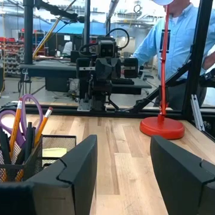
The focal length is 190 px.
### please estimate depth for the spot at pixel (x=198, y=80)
It's about 71.1 centimeters away.

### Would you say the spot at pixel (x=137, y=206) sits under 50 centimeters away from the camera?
Yes.

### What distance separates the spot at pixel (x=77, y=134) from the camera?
Roughly 54.0 centimeters from the viewpoint.

